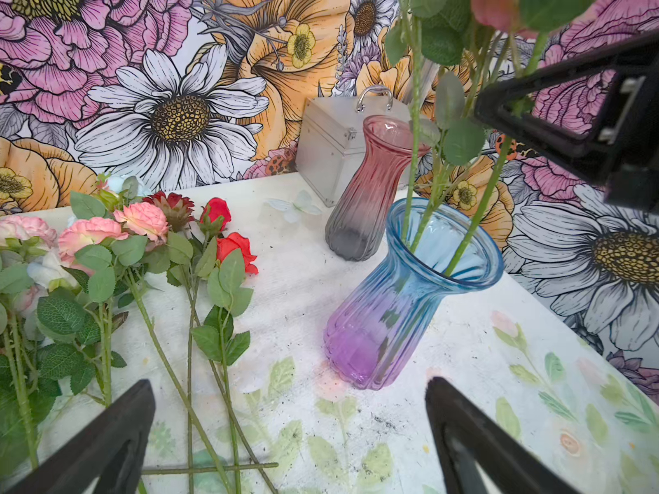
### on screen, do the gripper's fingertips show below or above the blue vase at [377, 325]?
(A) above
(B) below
B

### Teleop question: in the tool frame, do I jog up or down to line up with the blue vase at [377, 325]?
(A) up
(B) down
B

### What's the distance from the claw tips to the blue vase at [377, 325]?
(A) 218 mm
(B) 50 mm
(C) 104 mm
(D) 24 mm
A

